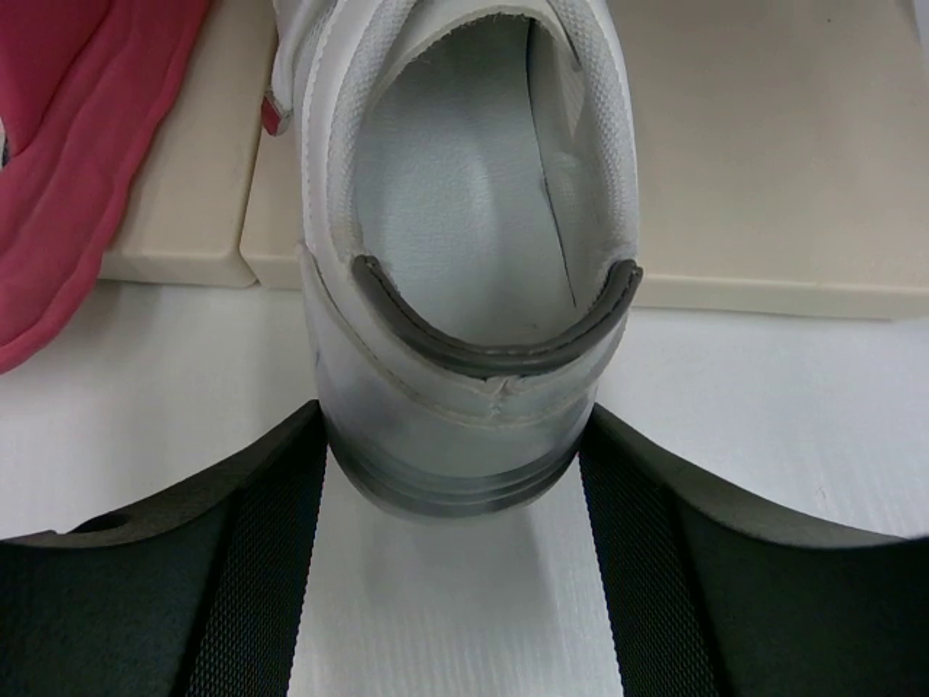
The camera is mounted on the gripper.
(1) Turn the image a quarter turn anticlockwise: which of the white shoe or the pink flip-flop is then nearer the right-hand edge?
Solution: The white shoe.
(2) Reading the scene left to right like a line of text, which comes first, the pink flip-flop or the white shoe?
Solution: The pink flip-flop.
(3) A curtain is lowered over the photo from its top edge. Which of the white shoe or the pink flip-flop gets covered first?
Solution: The pink flip-flop.
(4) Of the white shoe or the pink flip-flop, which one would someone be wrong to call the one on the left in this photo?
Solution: The white shoe.
